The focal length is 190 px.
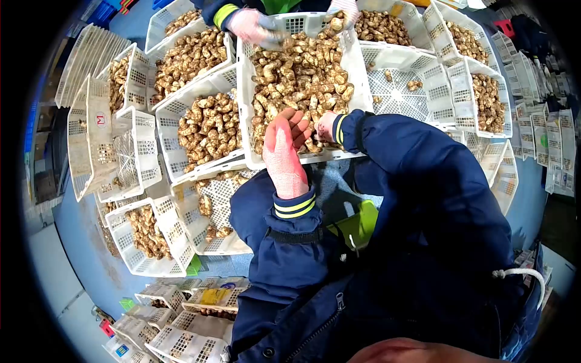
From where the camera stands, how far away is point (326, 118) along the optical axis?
454mm

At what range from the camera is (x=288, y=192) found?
27.4cm

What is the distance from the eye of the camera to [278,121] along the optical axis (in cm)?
27.6

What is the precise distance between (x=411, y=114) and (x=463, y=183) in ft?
2.441

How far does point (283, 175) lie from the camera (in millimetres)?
267

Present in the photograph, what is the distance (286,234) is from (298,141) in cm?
16.3

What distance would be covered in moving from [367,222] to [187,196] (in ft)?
2.612

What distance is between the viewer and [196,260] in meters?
0.821

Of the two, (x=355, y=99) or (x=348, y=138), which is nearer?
(x=348, y=138)

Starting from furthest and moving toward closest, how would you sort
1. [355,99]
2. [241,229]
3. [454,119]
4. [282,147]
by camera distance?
1. [454,119]
2. [355,99]
3. [241,229]
4. [282,147]

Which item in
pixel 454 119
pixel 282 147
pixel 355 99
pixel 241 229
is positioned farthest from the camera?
pixel 454 119

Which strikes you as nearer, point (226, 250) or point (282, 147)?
point (282, 147)

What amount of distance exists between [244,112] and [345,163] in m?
0.507

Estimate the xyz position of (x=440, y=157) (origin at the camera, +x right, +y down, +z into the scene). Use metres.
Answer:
(0.196, -0.035, 0.215)

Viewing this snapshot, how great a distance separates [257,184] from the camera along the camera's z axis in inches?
13.76

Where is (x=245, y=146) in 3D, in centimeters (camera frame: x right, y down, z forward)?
(-15.1, -9.0, 46.0)

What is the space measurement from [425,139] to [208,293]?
0.937 metres

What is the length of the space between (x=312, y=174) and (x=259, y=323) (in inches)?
25.16

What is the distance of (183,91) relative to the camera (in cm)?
55.5

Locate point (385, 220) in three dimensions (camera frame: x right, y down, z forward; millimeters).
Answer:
(213, 102, 446)

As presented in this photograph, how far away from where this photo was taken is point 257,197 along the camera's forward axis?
0.337 m

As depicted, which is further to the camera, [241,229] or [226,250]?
[226,250]

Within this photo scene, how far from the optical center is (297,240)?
28.7 cm
